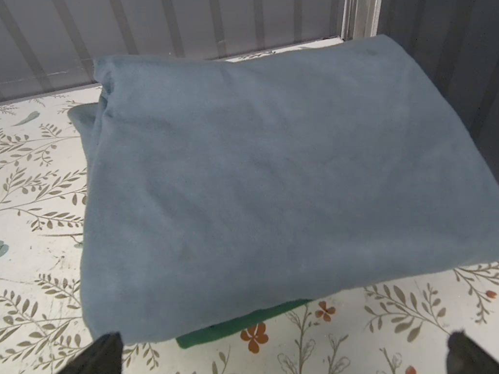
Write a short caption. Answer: Folded blue-grey fabric on a floral-patterned surface.
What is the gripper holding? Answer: Nothing; it looks empty.
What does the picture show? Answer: A folded blue-grey cloth lies on a white surface with a leaf and flower pattern, with something green peeking out from under it and dark ribbed panels behind.
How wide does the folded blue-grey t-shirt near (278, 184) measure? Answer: Looks like 244 mm.
